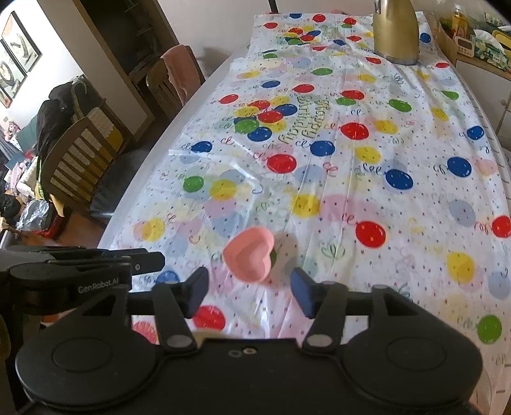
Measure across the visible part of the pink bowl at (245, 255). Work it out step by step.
Real span: about 7.3 cm
Edges: (243, 281), (251, 227)
Apparent span = sqrt((251 - 243)^2 + (281 - 227)^2) = 55 px
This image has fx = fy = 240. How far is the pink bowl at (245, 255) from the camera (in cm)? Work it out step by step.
Distance from the camera = focal length * real span / apparent span = 240 * 7.3 / 55 = 31.9 cm
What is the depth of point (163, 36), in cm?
207.2
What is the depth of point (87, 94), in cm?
144.6
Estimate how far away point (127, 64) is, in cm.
234.9
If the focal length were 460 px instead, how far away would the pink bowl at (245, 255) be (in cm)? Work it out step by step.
Distance from the camera = focal length * real span / apparent span = 460 * 7.3 / 55 = 61.1 cm
